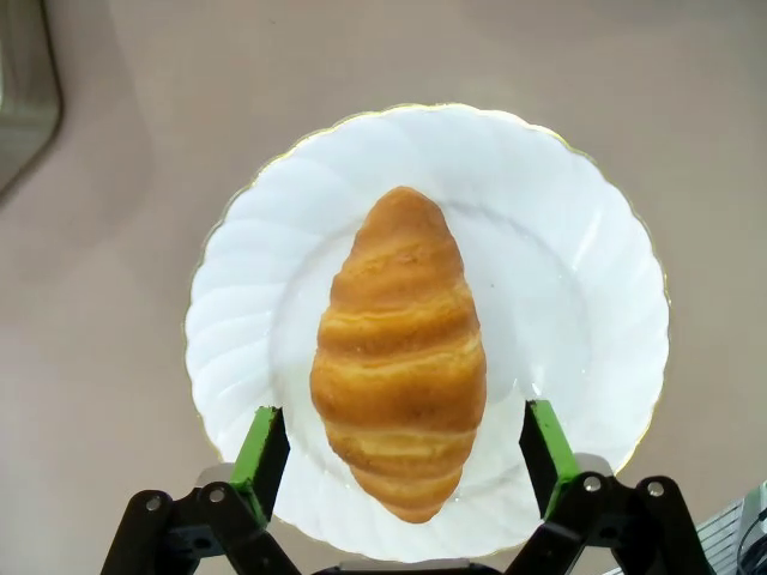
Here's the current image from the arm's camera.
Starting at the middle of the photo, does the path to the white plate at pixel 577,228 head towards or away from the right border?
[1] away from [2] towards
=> [2]
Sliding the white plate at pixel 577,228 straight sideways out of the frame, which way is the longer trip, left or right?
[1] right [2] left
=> [2]
